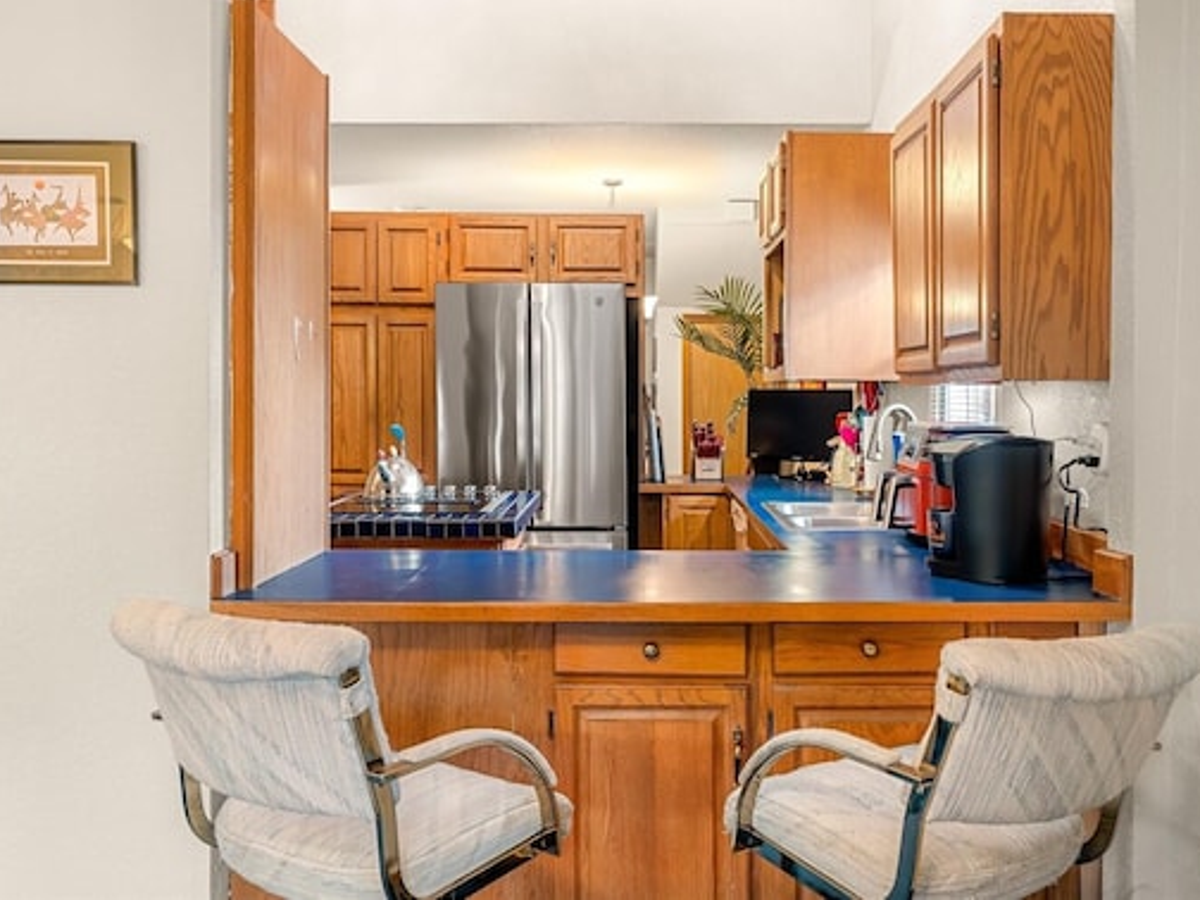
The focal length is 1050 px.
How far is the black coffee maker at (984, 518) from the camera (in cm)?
220.1
